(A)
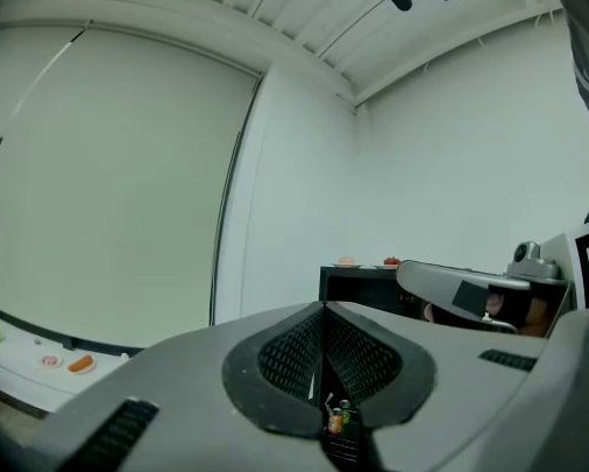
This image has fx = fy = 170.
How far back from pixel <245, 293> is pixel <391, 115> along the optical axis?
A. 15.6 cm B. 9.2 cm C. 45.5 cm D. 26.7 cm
D
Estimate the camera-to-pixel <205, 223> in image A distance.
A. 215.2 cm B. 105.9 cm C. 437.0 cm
B
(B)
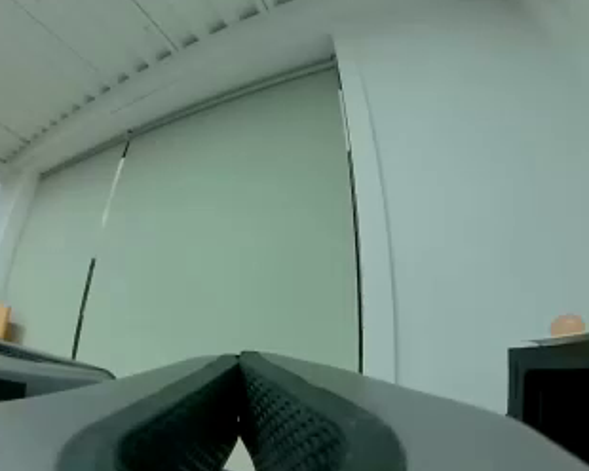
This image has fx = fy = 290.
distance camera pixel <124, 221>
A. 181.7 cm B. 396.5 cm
A
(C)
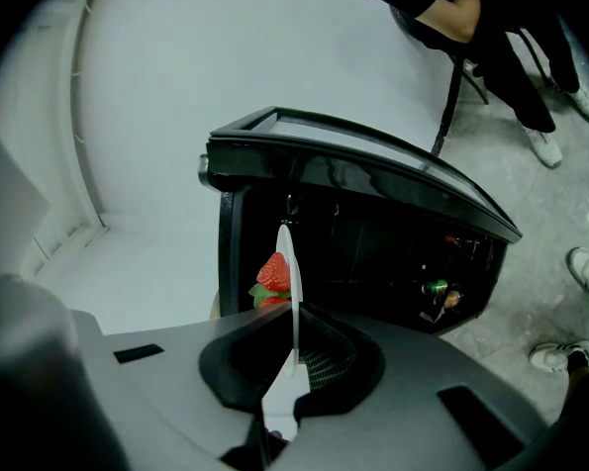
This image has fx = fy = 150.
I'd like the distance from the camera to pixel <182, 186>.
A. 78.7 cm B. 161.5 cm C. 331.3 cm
A
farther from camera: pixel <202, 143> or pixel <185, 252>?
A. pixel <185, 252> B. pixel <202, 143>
A
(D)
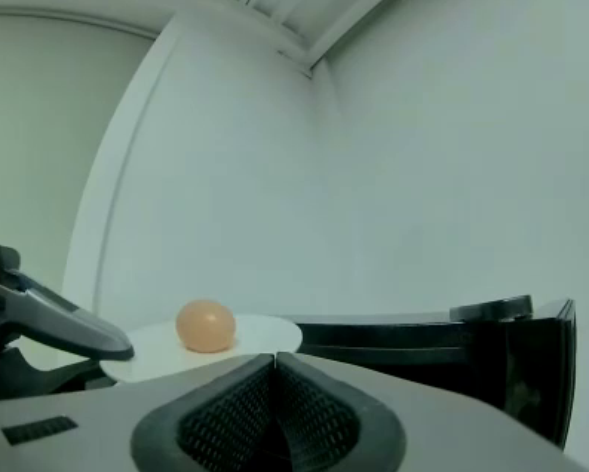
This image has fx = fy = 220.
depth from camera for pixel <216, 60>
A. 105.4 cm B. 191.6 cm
A
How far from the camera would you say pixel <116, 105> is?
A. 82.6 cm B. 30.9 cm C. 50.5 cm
A
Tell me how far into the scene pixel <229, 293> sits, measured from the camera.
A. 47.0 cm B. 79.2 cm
B
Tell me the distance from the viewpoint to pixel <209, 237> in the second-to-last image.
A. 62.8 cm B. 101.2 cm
B
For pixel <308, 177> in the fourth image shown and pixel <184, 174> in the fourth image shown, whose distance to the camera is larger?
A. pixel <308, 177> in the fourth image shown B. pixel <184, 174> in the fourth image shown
A
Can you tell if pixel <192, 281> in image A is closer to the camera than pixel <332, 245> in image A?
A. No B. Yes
B
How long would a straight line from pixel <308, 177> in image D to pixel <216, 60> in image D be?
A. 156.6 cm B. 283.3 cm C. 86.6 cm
C
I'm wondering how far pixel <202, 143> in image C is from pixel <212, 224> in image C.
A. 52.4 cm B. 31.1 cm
A
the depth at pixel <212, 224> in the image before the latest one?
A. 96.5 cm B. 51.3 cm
A
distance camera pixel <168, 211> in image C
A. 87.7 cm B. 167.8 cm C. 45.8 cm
A
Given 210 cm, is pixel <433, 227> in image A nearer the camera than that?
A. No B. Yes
B
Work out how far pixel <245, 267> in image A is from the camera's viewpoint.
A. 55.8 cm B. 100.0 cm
B
